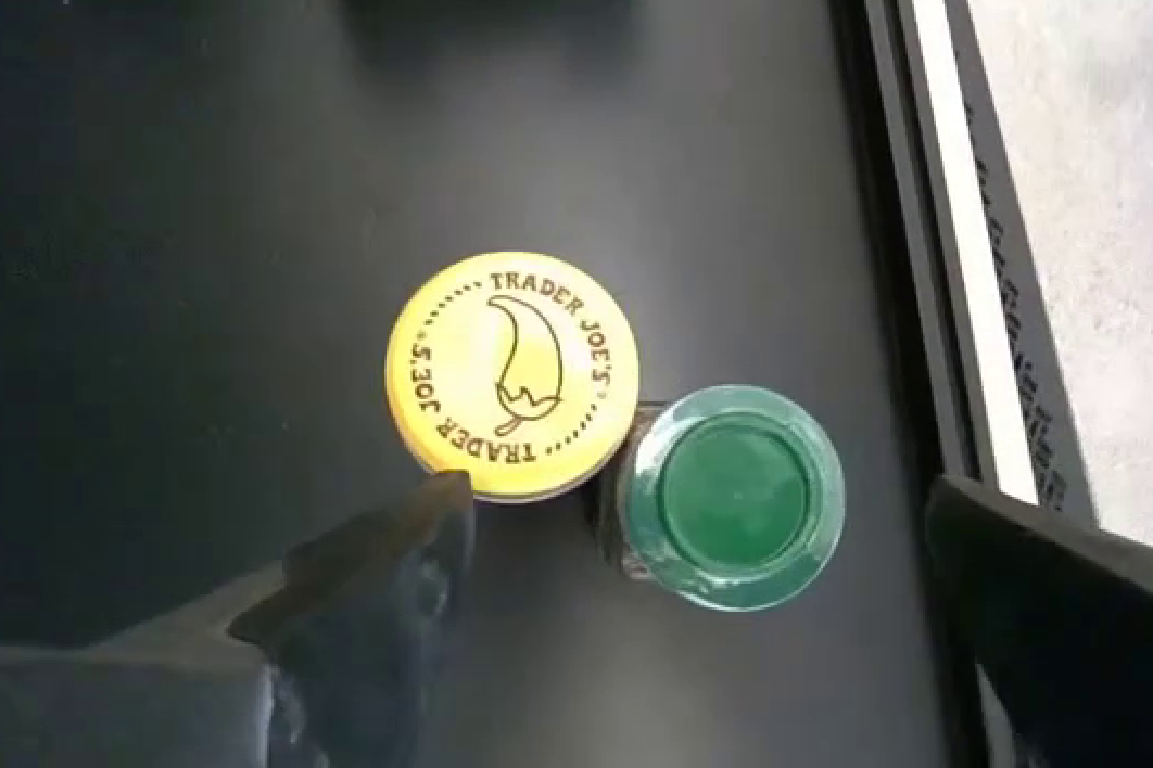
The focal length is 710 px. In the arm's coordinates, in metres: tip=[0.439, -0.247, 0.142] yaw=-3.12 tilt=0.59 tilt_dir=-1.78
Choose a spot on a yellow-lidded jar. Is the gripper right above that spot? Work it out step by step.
Yellow-lidded jar: at (511, 367)
Where the gripper would land: (688, 507)
Gap right in the picture: about -0.032 m
Gap up in the picture: about 0.027 m
Picture right, in the arm's axes = (cos(yaw), sin(yaw)) = (cos(-3.12), sin(-3.12)) = (-1.000, -0.022)
Picture up, in the arm's axes = (-sin(yaw), cos(yaw)) = (0.022, -1.000)
Move = gap right * picture right + gap up * picture up = -0.032 * (-1.000, -0.022) + 0.027 * (0.022, -1.000) = (0.033, -0.026) m
New position = tip + move = (0.439, -0.247) + (0.033, -0.026) = (0.472, -0.273) m
Length of the move = sqrt(0.033^2 + (-0.026)^2) = 0.042 m
Lined up (within 0.02 m)? 0.042 >= 0.02, so no
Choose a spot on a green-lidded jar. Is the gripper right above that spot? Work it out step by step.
Green-lidded jar: at (724, 495)
Where the gripper would land: (688, 507)
Gap right in the picture: about 0.006 m
Gap up in the picture: about 0.003 m
Picture right, in the arm's axes = (cos(yaw), sin(yaw)) = (cos(-3.12), sin(-3.12)) = (-1.000, -0.022)
Picture up, in the arm's axes = (-sin(yaw), cos(yaw)) = (0.022, -1.000)
Move = gap right * picture right + gap up * picture up = 0.006 * (-1.000, -0.022) + 0.003 * (0.022, -1.000) = (-0.006, -0.003) m
New position = tip + move = (0.439, -0.247) + (-0.006, -0.003) = (0.433, -0.250) m
Length of the move = sqrt((-0.006)^2 + (-0.003)^2) = 0.007 m
Lined up (within 0.02 m)? 0.007 < 0.02, so yes
